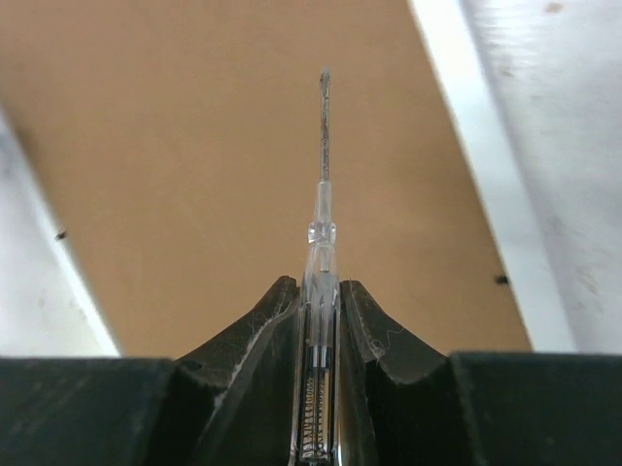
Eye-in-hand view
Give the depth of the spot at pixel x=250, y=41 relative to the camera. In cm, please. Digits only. 22.0
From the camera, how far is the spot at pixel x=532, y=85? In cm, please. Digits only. 18.8
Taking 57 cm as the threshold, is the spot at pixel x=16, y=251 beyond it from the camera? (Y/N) N
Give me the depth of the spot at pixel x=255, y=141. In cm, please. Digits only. 23.8
